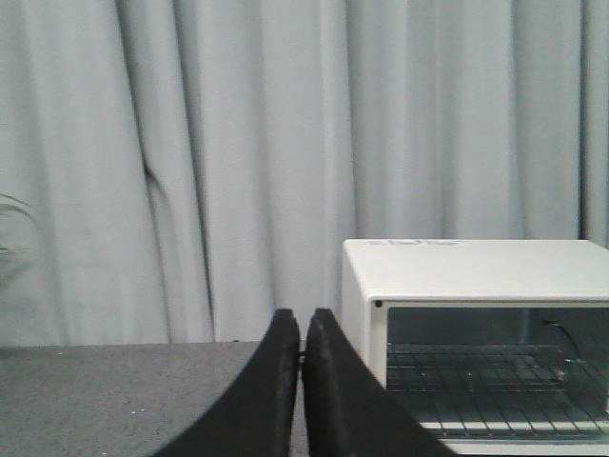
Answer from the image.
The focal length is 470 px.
lens-to-surface at (367, 280) distance - 20.4 inches
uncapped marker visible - no
